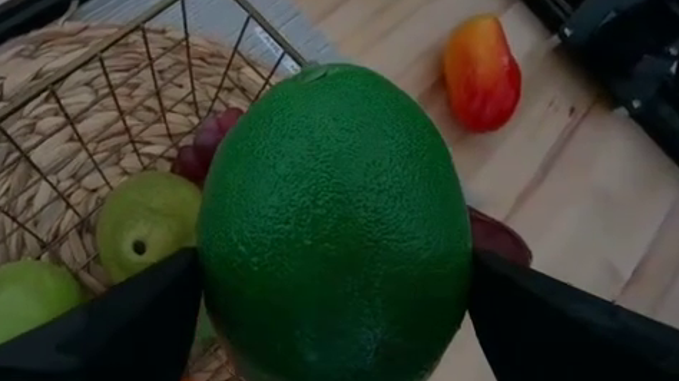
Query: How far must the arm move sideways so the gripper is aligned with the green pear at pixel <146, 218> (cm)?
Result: Looks like 9.1 centimetres left.
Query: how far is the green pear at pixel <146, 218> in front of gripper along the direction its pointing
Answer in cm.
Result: 13.5 centimetres or so.
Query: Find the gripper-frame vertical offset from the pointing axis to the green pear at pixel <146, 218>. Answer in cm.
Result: The up/down move of the end effector in its own frame that lines it up with the green pear at pixel <146, 218> is 4.4 centimetres down.
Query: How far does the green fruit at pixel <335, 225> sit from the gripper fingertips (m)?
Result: The green fruit at pixel <335, 225> is 0.026 metres away.
